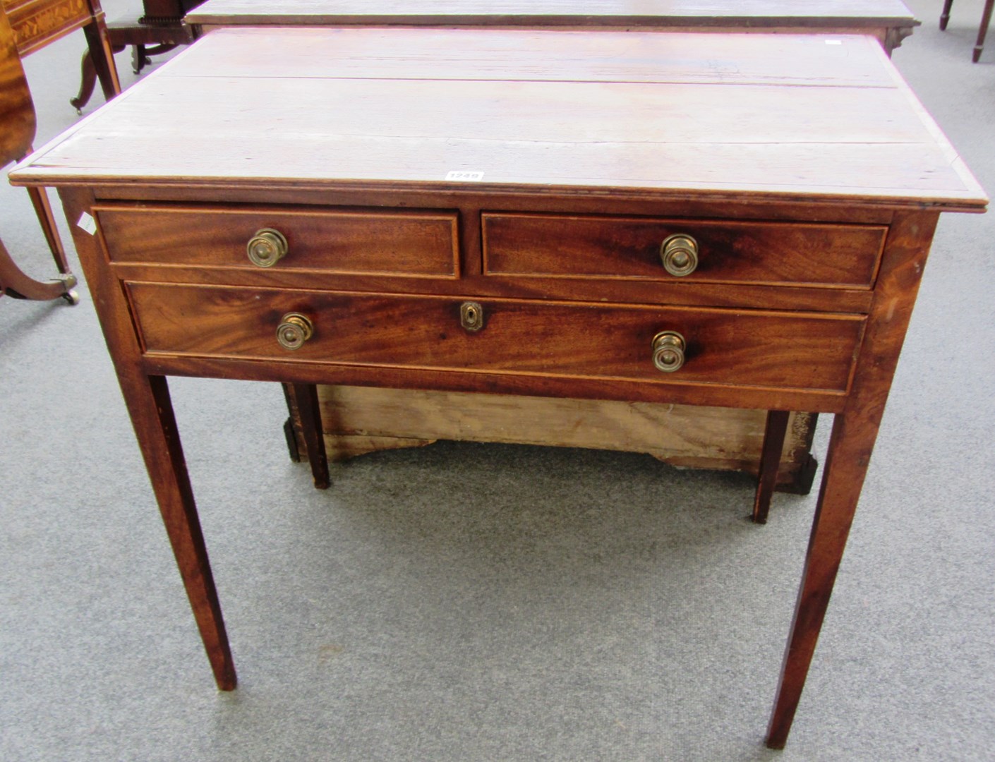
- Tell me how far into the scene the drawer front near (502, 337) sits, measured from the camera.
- 138 centimeters.
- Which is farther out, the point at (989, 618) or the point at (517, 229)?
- The point at (989, 618).
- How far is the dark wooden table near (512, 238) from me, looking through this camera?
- 132 centimeters.
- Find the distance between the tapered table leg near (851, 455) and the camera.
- 139 centimeters.
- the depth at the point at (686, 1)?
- 173 centimeters.
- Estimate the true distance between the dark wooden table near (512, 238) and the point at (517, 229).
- 1 centimeter.
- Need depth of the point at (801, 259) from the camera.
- 129 centimeters.
